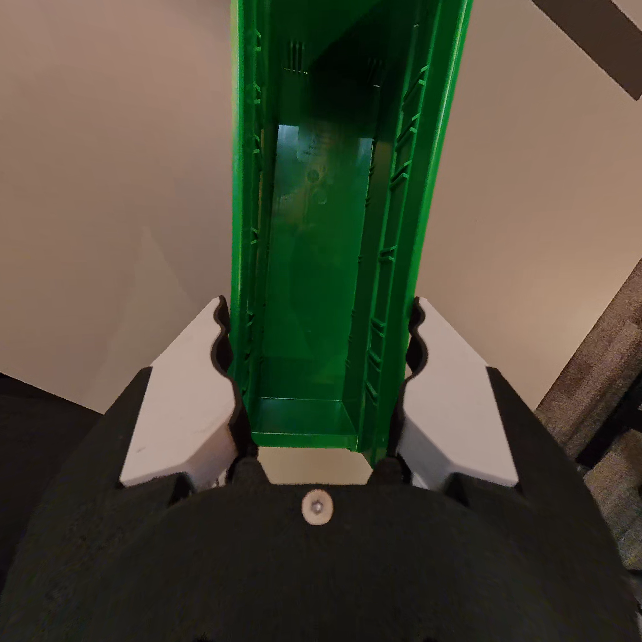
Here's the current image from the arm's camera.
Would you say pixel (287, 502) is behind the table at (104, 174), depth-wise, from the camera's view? no
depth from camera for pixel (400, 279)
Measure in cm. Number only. 14.6
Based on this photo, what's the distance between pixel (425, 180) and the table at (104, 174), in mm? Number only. 286
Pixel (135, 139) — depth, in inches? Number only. 9.7
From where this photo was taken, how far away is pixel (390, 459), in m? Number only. 0.060
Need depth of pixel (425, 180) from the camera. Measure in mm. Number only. 129
